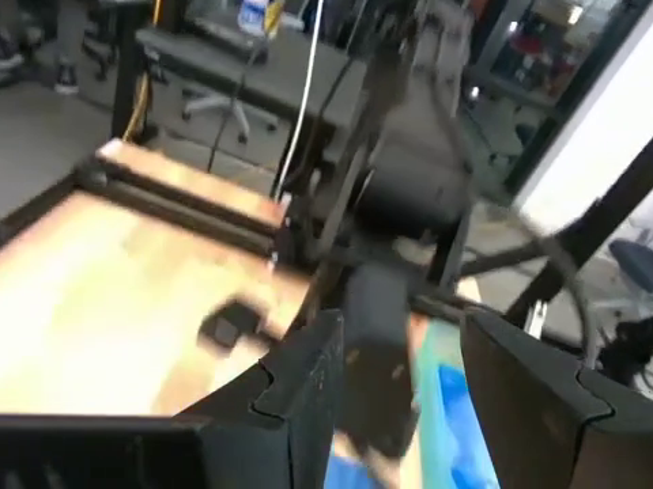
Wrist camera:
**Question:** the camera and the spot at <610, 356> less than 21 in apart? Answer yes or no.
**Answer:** no

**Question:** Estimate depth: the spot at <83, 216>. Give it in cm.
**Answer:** 64.1 cm

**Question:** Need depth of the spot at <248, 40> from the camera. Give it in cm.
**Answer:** 105.7 cm

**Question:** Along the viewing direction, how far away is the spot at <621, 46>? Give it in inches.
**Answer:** 117.0 in

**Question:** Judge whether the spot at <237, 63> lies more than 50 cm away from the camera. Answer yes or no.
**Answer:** yes

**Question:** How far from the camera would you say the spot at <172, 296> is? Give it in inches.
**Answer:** 23.0 in

